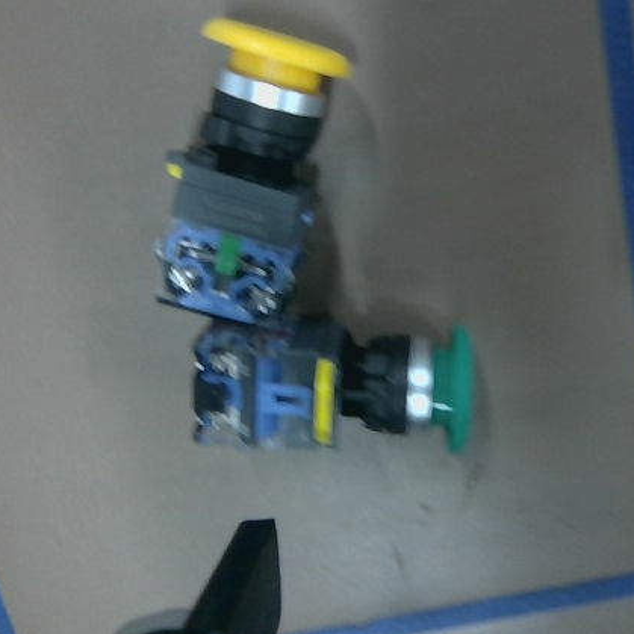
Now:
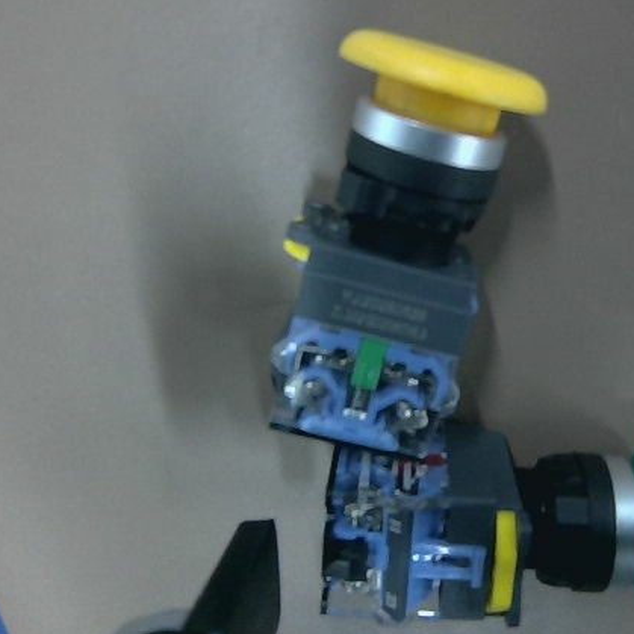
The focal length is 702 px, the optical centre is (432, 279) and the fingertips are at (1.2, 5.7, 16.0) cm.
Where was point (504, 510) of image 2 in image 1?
[322, 359]
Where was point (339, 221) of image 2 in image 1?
[208, 152]
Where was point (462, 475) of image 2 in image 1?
[299, 341]
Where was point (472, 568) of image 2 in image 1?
[302, 404]
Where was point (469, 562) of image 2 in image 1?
[300, 400]
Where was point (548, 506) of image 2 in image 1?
[361, 362]
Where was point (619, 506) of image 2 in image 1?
[414, 363]
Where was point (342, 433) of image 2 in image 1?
[210, 308]
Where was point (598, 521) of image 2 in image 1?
[396, 371]
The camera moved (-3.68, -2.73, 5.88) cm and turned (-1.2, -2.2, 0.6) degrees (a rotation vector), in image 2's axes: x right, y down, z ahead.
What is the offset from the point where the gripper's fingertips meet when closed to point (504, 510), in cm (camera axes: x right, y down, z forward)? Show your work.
Match in image 1: (322, 359)
Lens distortion: small
With the camera's turn undone = (322, 359) rotated by (1.2, 2.2, -0.6) degrees = (350, 345)
Disparity in y = 345 - 510 = -165 px
Pixels from centre = 345 - 279 = 66 px
Depth = (focal length * move down - pixels from centre * move ahead) / disparity = (702 * (-2.73) - 66 * 5.88) / (-165) = (-1916.46 - 388.08) / (-165) = -2304.54 / (-165) = 14.0 cm
Right of the camera = (x - centre x) * depth / focal length = (504 - 432) * 14.0 / 702 = 1.4 cm
Down from the camera = (y - centre y) * depth / focal length = (510 - 279) * 14.0 / 702 = 4.6 cm
Offset = (right, down, depth) - fingertips = (1.4, 4.6, 14.0) - (1.2, 5.7, 16.0) = (0.2, -1.1, -2.0) cm
Between the fingers? maybe
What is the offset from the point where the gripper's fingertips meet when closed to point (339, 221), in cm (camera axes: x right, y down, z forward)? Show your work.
Match in image 1: (208, 152)
Lens distortion: small
With the camera's turn undone = (208, 152) rotated by (1.2, 2.2, -0.6) degrees = (235, 141)
Disparity in x = 235 - 339 = -104 px
Pixels from centre = 235 - 432 = -197 px
Depth = (focal length * move right - pixels from centre * move ahead) / disparity = (702 * (-3.68) - (-197) * 5.88) / (-104) = (-2583.36 - (-1158.36)) / (-104) = -1425 / (-104) = 13.7 cm
Right of the camera = (x - centre x) * depth / focal length = (339 - 432) * 13.7 / 702 = -1.8 cm
Down from the camera = (y - centre y) * depth / focal length = (221 - 279) * 13.7 / 702 = -1.1 cm
Offset = (right, down, depth) - fingertips = (-1.8, -1.1, 13.7) - (1.2, 5.7, 16.0) = (-3.0, -6.8, -2.3) cm
Between the fingers? no
